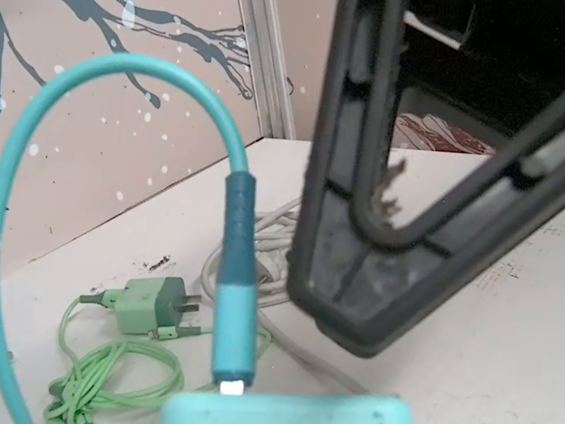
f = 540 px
Q1. The surface at x=370, y=73 from the surface at x=372, y=319, distance? A rough figure will do.
A1. Around 3 centimeters.

Q2. How far away from the viewer does the surface at x=370, y=73 sit? A rough figure will do.
A2. Approximately 8 centimeters.

Q3. Between the surface at x=52, y=19 and the surface at x=10, y=87, how far is it? A rough figure will do.
A3. Estimated: 9 centimeters.

Q4. The surface at x=354, y=62 is how far from the camera? A rough figure will do.
A4. It's about 8 centimeters away.

Q5. Not the pixel distance, the real one: how far is the surface at x=532, y=204 from the surface at x=101, y=120? A rough figure will do.
A5. Somewhere around 66 centimeters.

Q6. Quick one: the surface at x=52, y=19 nearer the lens than the surface at x=532, y=204? (Y/N)
A6. N

Q7. between the surface at x=101, y=120 and the surface at x=372, y=319 which is further from camera
A7. The more distant is the surface at x=101, y=120.

